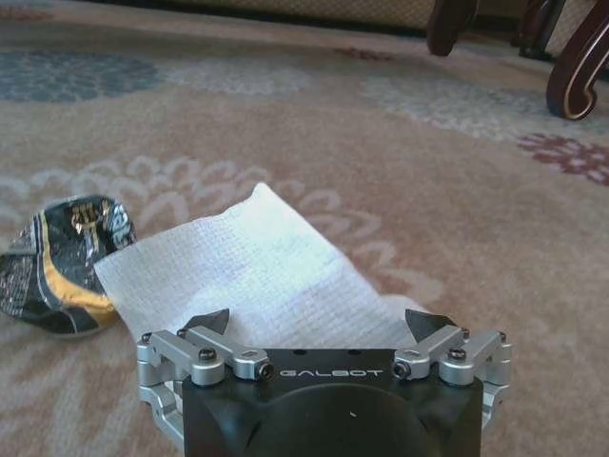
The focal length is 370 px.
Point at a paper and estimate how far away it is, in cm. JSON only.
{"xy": [258, 267], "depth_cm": 22.8}
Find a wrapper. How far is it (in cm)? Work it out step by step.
Position in the image: (57, 262)
Endpoints: (46, 329), (79, 196)
Size in pixels = sqrt((79 - 46)**2 + (329 - 196)**2) = 137 px
True size ~ 9.1 cm
Depth = focal length * true size / size in pixels = 370 * 9.1 / 137 = 24.6 cm
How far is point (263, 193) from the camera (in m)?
0.264
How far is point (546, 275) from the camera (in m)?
0.328
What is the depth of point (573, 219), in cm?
42.0
